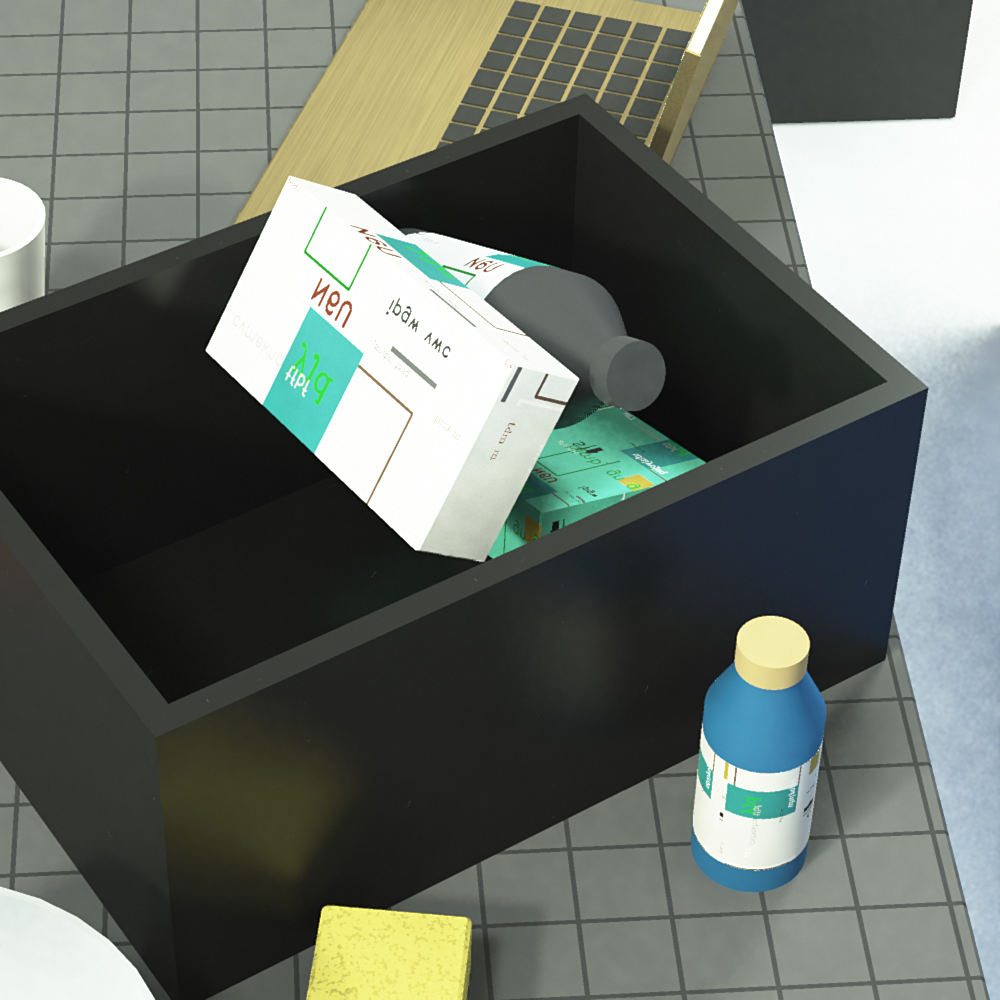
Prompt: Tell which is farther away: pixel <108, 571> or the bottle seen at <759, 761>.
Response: Pixel <108, 571>.

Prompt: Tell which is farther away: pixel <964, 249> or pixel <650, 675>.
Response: Pixel <964, 249>.

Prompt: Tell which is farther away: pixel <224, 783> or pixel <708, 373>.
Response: Pixel <708, 373>.

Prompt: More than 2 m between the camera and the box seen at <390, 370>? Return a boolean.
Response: False

